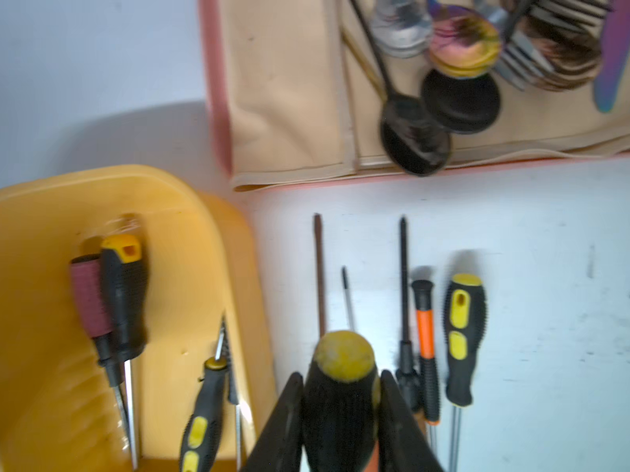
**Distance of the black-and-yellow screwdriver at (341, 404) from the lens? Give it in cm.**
Its depth is about 7.3cm.

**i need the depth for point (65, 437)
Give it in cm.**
Point (65, 437) sits about 20.0cm away.

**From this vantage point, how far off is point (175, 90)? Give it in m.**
Around 0.205m.

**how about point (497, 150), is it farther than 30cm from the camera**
No

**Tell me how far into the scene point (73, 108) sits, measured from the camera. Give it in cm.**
The camera is 22.1cm from point (73, 108).

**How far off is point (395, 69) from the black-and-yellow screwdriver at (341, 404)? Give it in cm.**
They're about 18.2cm apart.

